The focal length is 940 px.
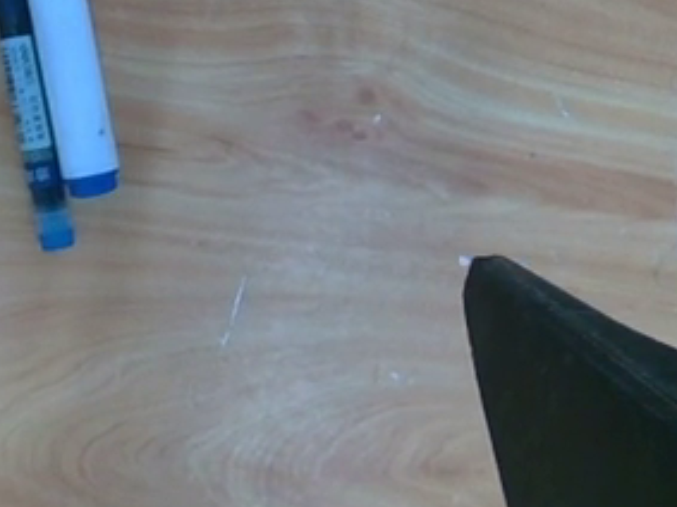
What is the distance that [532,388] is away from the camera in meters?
0.121

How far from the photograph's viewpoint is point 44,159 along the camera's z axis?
0.238 metres

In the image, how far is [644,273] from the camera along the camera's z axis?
309 mm

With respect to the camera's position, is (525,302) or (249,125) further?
(249,125)

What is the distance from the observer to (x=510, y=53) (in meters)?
0.281

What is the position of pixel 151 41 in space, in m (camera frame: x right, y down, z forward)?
(-0.051, -0.058, 0.249)

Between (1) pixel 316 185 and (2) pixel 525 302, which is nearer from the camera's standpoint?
(2) pixel 525 302

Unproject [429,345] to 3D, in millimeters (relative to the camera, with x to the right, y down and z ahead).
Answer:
(26, 27, 292)

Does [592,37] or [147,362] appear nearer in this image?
[147,362]

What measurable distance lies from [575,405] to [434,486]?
0.202 meters

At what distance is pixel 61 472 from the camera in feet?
0.871

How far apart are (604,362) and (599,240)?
0.206 meters

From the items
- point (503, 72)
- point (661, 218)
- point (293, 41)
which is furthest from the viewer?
point (661, 218)

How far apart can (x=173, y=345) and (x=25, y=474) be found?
0.181 ft

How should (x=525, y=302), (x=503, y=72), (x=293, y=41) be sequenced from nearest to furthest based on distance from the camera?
1. (x=525, y=302)
2. (x=293, y=41)
3. (x=503, y=72)

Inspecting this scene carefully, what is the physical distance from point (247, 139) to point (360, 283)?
2.15 inches

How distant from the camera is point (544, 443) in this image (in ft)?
0.387

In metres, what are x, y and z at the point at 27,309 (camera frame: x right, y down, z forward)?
(-0.086, 0.016, 0.253)

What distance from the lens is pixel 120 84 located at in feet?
0.816

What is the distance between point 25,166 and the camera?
238 millimetres

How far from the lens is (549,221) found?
0.295 meters

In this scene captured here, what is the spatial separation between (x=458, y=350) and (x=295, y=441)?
56mm

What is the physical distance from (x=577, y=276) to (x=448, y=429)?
2.42 inches
